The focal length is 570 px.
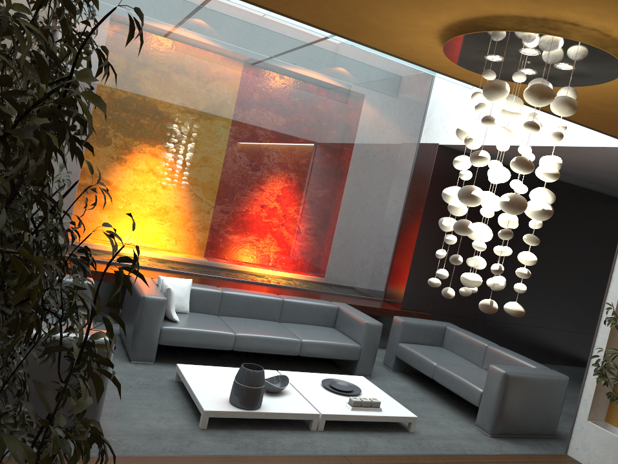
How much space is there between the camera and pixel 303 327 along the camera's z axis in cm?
670

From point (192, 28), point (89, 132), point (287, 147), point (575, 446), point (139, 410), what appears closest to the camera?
point (89, 132)

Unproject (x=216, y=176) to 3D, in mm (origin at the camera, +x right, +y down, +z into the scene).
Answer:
(-1179, -707, 7294)

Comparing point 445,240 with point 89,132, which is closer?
point 89,132

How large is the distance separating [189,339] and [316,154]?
332 centimetres

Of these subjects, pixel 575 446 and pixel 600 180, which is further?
pixel 600 180

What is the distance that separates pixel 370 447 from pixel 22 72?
429 centimetres

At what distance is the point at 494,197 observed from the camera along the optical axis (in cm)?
346

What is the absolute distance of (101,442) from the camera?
1002 millimetres

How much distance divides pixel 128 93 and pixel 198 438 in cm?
423

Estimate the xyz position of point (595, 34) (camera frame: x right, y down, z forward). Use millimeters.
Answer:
(1450, -1000, 2906)

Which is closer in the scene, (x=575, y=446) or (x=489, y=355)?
(x=575, y=446)

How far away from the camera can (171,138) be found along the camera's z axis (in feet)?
22.9

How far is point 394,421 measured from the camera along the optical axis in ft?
16.7

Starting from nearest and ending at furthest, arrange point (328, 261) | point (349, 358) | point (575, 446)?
point (575, 446) < point (349, 358) < point (328, 261)

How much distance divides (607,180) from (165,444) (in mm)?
6849

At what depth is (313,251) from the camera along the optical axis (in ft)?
26.3

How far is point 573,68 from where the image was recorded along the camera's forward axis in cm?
319

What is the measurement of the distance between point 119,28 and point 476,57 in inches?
182

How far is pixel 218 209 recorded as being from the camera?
7.37 m

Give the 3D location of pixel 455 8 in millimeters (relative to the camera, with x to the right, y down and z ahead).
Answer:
(758, -1155, 2971)

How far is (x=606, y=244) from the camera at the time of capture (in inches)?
386

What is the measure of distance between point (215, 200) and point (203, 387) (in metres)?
3.07
